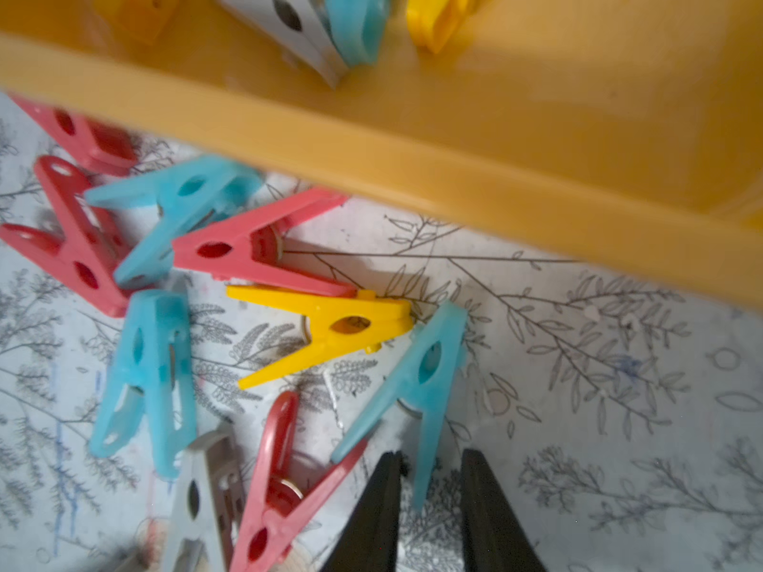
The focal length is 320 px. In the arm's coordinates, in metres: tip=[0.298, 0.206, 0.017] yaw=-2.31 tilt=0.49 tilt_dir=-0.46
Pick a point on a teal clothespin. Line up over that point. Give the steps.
Teal clothespin: pixel (417, 376)
Spot straight below the gripper: (433, 462)
Error right in the picture: about -0.004 m
Error up in the picture: about 0.026 m
Picture right, in the arm's axes = (cos(yaw), sin(yaw)) = (cos(-2.31), sin(-2.31)) = (-0.674, -0.739)
Picture up, in the arm's axes = (-sin(yaw), cos(yaw)) = (0.739, -0.674)
Move = error right * picture right + error up * picture up = -0.004 * (-0.674, -0.739) + 0.026 * (0.739, -0.674) = (0.022, -0.015) m
Goal = tip + move = (0.298, 0.206) + (0.022, -0.015) = (0.320, 0.191) m
Distance to move = sqrt(0.022^2 + (-0.015)^2) = 0.027 m
Lined up to begin with (within 0.02 m)? 0.027 >= 0.02, so no
